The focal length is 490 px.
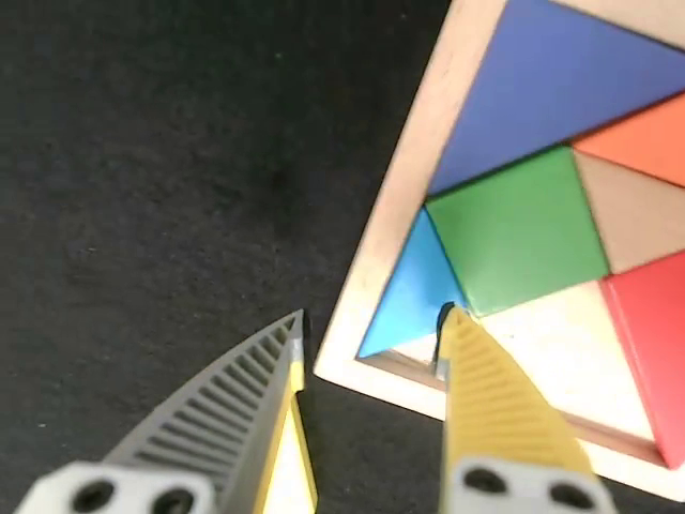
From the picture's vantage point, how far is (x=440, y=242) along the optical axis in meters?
0.127

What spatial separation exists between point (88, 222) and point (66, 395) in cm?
7.0

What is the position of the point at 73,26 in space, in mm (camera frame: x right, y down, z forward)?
(-66, -57, 125)

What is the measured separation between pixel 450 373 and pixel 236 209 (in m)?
0.073

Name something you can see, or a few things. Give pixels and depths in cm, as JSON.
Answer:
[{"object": "small light blue triangle", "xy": [412, 283], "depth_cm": 13.2}, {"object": "dark blue triangle", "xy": [557, 75], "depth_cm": 10.9}, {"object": "green square", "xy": [519, 230], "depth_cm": 12.3}]

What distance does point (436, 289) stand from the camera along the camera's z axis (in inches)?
5.20

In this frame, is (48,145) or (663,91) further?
(48,145)

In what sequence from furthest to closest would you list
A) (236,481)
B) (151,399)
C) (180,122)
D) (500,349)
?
(151,399) > (180,122) > (500,349) > (236,481)

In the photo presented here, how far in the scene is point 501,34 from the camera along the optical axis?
108mm

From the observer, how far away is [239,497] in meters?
0.077

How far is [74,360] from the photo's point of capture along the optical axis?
0.168 m

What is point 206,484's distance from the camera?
7.1 cm

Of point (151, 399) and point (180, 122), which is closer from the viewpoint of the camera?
point (180, 122)

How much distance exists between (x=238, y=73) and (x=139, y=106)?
2.9 centimetres

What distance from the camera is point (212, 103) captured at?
5.00 inches

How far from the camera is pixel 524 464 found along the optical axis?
0.078 metres

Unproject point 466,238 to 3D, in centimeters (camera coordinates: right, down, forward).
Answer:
(3.5, -0.3, 12.6)

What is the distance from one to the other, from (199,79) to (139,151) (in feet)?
0.089
